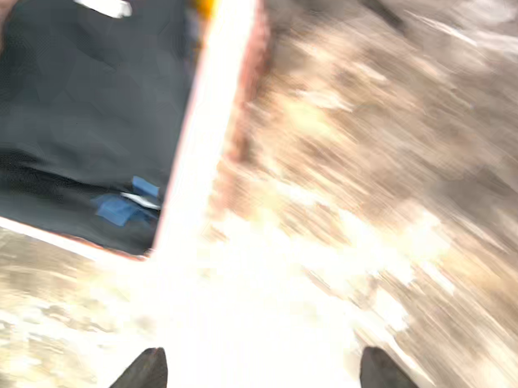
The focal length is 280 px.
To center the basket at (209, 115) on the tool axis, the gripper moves 3.6 cm left and 4.9 cm up.
